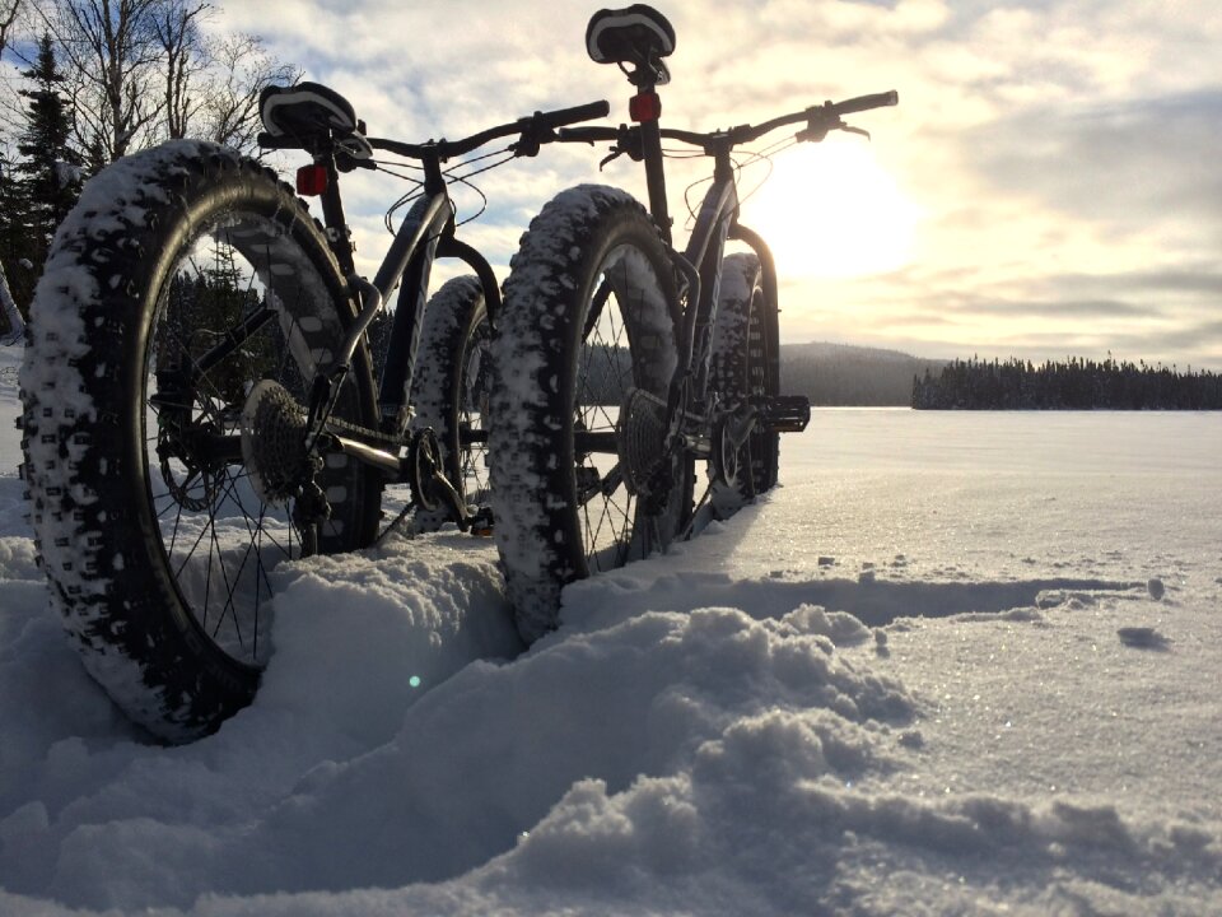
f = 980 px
Give the depth of the bicycle frame near [401, 268] relative to the camera.
A: 0.75 m
B: 1.47 m
B
